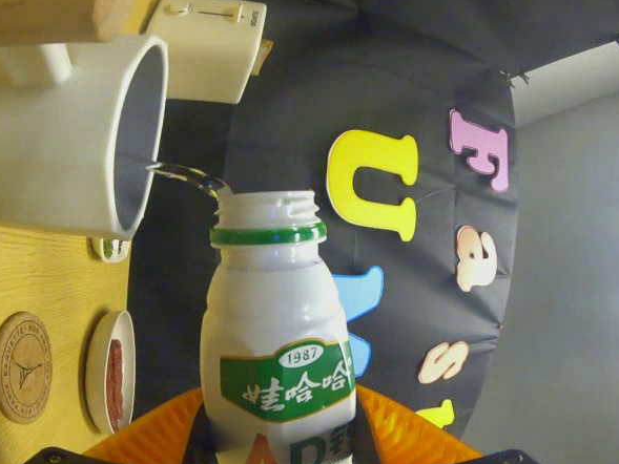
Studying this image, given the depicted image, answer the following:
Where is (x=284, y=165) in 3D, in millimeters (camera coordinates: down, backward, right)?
(-211, -930, -67)

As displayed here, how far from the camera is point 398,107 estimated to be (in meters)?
1.129

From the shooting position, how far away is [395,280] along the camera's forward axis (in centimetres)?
105.7

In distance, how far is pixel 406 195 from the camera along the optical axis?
3.624 ft

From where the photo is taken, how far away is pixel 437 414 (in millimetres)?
1159

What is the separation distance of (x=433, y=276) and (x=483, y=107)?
0.941m

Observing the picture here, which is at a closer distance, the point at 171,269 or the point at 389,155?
the point at 171,269

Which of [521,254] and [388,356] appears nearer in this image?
[388,356]

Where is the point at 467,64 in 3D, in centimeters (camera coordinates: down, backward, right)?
(-92.0, -132.7, 75.5)

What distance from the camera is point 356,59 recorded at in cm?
106.6

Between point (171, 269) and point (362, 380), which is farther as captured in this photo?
point (362, 380)

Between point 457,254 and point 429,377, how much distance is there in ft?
1.751

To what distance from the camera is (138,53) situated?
9.4 centimetres

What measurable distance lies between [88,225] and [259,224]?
0.066m

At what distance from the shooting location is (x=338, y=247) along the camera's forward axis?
0.979 metres

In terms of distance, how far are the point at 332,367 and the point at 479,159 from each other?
1.444 m

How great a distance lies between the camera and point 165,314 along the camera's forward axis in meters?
0.768
